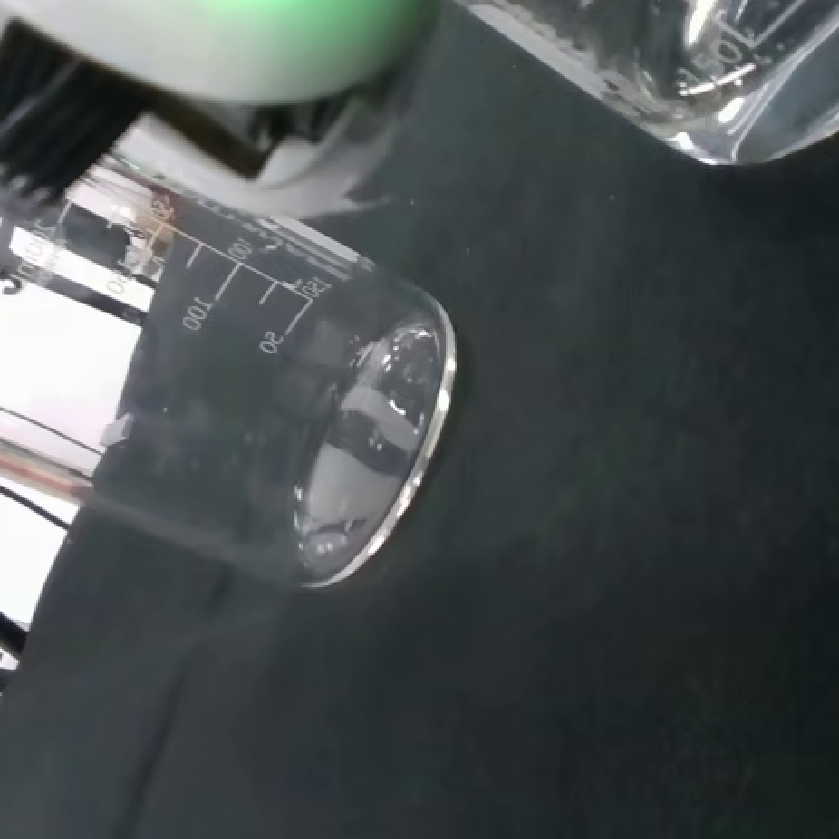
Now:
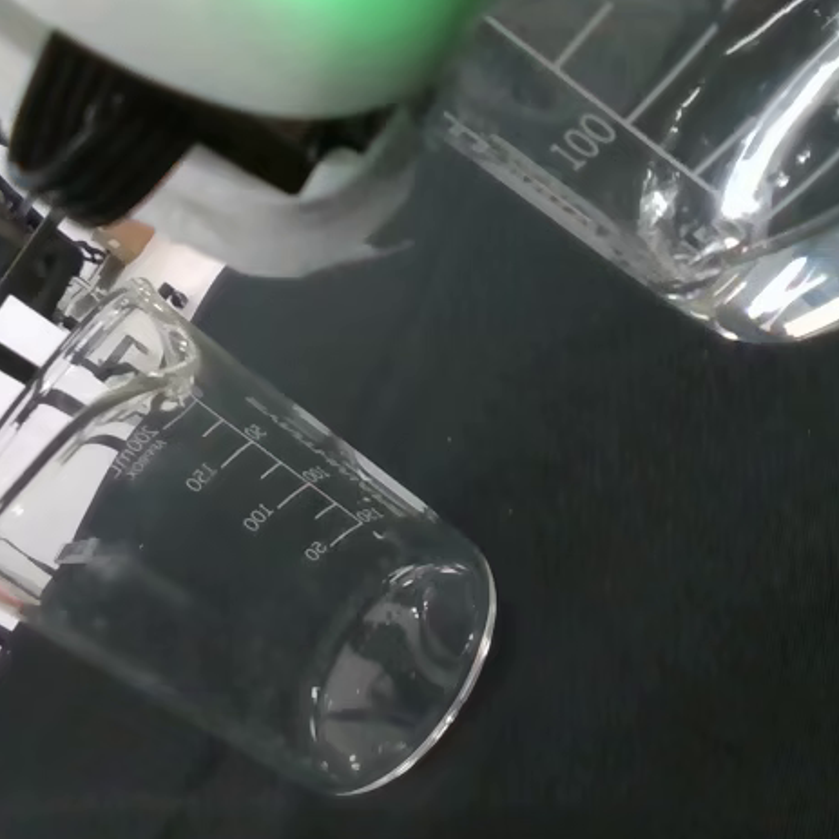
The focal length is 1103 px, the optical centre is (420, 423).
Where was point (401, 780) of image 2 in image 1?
[374, 556]
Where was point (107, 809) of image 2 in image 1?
[143, 656]
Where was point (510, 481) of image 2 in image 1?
[469, 226]
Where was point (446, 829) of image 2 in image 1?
[417, 593]
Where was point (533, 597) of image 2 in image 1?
[492, 335]
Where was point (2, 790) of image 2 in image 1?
[66, 663]
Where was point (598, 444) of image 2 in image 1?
[551, 155]
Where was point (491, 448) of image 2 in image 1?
[452, 200]
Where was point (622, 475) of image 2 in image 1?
[574, 178]
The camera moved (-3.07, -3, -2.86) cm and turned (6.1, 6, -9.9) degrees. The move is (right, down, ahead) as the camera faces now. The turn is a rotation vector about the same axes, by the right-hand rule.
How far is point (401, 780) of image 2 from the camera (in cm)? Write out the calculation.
In image 1: (374, 556)
Lens distortion: small
Corrected for the turn = (374, 556) rotated by (-6.1, -6, 9.9) degrees = (223, 658)
Shift in x = 223 - 401 = -178 px
Pixels from centre = 223 - 420 = -197 px
Depth = (focal length × move right - pixels from centre × move ahead) / shift = (1103 × (-3.07) - (-197) × (-2.86)) / (-178) = (-3386.21 - 563.42) / (-178) = -3949.63 / (-178) = 22.2 cm
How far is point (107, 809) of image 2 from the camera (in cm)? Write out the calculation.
In image 1: (143, 656)
Lens distortion: small
Corrected for the turn = (143, 656) rotated by (-6.1, -6, 9.9) degrees = (-42, 727)
Shift in x = -42 - 107 = -149 px
Pixels from centre = -42 - 420 = -462 px
Depth = (focal length × move right - pixels from centre × move ahead) / shift = (1103 × (-3.07) - (-462) × (-2.86)) / (-149) = (-3386.21 - 1321.32) / (-149) = -4707.53 / (-149) = 31.6 cm
